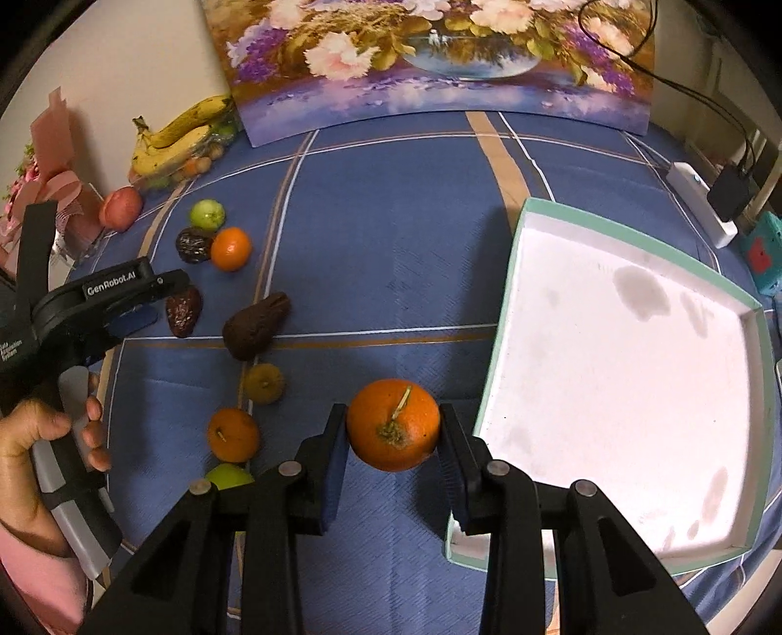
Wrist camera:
1. Moving sideways, through which edge could the white tray seen at (631, 373) leave the frame only after the longer trip: left or right?
left
2. With col = int(2 * x / width), which index would the white tray seen at (631, 373) get, column 0 or column 1?
column 1
